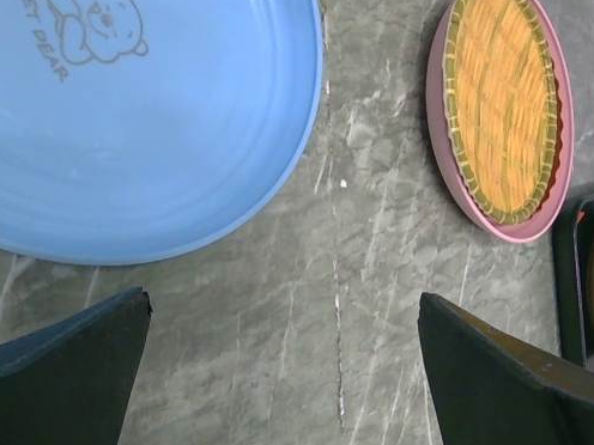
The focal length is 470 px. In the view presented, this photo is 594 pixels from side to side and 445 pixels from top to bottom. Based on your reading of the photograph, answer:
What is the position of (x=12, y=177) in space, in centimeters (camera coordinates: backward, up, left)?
(-16.9, 1.6, 10.2)

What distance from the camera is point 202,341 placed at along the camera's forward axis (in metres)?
0.22

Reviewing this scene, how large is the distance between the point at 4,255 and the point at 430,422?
0.929ft

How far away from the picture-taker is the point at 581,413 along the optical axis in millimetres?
60

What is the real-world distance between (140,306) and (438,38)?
0.849ft

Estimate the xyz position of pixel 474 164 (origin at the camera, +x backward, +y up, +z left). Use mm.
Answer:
(-322, 40, -122)

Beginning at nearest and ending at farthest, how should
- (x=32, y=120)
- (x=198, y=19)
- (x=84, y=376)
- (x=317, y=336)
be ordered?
(x=84, y=376) → (x=32, y=120) → (x=198, y=19) → (x=317, y=336)

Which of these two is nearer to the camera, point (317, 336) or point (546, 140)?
point (317, 336)

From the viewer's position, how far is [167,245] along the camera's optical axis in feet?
0.59

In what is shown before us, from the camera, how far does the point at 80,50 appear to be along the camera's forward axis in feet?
0.61

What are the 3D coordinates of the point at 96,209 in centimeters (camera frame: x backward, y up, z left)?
(-18.4, 0.5, 7.8)

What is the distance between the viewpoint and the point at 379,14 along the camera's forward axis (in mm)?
304

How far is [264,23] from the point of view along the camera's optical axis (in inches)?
9.27

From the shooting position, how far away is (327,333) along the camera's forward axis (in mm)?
266

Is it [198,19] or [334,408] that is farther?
[334,408]

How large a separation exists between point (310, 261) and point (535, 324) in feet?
0.90

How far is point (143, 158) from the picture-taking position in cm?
19.9

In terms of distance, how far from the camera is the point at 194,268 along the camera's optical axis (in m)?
0.22

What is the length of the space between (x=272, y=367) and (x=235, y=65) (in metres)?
0.15

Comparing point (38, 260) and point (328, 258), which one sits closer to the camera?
point (38, 260)

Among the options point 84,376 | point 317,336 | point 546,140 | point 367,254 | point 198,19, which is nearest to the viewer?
point 84,376

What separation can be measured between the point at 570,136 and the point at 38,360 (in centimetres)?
44.7

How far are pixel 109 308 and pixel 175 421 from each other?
110mm
